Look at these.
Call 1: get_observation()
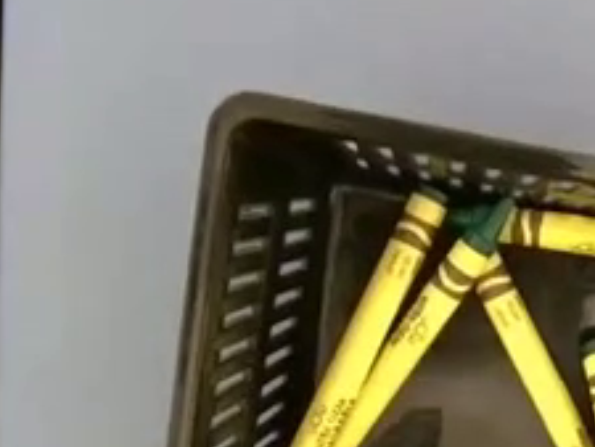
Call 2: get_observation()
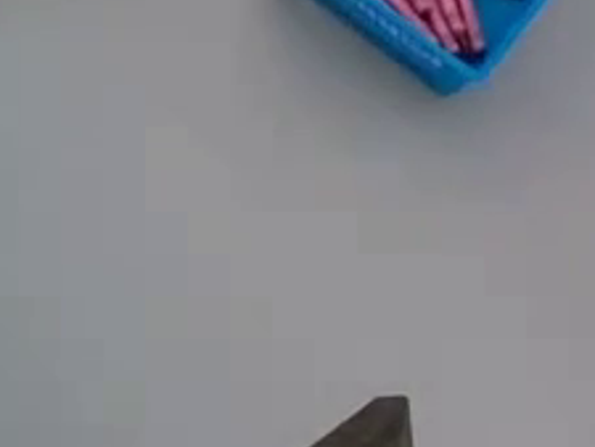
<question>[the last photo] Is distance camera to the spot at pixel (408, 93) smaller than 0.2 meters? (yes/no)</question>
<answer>no</answer>
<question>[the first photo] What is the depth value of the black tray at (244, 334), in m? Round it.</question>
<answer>That's 0.17 meters.</answer>
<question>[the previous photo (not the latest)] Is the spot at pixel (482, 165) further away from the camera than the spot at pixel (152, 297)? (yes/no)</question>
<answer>no</answer>
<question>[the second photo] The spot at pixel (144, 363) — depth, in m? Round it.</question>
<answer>0.44 meters from the camera.</answer>
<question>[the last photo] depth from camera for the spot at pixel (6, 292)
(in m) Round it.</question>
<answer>Approximately 0.45 meters.</answer>
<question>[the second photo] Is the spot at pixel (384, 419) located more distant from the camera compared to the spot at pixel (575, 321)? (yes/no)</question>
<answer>no</answer>
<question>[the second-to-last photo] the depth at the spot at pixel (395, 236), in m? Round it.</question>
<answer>It's 0.19 meters away.</answer>
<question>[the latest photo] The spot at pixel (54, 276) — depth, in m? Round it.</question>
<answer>Looks like 0.45 meters.</answer>
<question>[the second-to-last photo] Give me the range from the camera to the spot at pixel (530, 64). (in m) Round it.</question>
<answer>Estimated at 0.19 meters.</answer>
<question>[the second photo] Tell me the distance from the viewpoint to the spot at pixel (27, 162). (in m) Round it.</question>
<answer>I'd say 0.47 meters.</answer>
